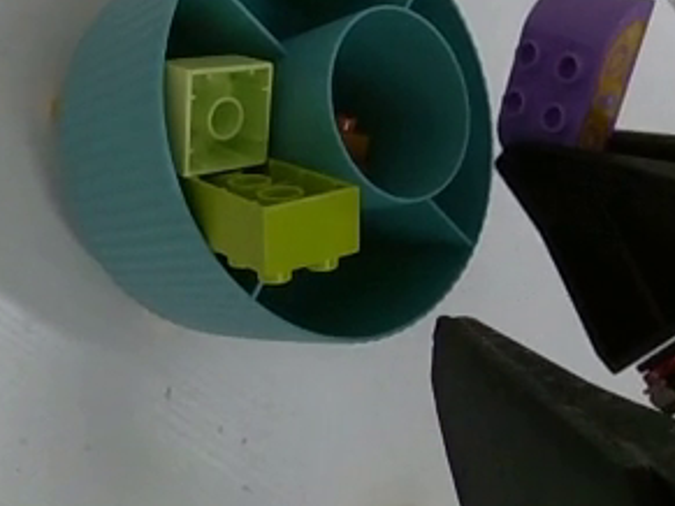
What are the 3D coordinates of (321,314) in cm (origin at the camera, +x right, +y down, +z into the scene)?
(-0.7, 2.3, 33.7)

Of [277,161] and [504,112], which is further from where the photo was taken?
[504,112]

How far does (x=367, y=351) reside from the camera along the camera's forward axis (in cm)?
43.7

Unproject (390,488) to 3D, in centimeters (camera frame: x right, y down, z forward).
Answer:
(2.4, 11.2, 44.3)

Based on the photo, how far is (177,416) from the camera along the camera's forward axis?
36.3 cm

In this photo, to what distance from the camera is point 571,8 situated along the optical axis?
0.980 ft

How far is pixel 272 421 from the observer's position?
1.299ft

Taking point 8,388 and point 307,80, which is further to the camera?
point 8,388

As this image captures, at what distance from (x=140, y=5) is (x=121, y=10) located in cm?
1.5

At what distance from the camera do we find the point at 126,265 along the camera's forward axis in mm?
306

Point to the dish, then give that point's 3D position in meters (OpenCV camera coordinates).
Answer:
(128, 156), at (-0.064, -0.029, 0.272)

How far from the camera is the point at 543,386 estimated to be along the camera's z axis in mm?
113

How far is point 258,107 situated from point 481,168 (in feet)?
0.366

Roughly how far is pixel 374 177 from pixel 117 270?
9.5 centimetres

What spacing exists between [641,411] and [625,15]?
0.695 feet

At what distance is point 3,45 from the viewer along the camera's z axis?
318mm

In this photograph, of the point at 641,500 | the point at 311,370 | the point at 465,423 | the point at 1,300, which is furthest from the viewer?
the point at 311,370

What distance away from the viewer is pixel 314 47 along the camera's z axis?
10.98 inches
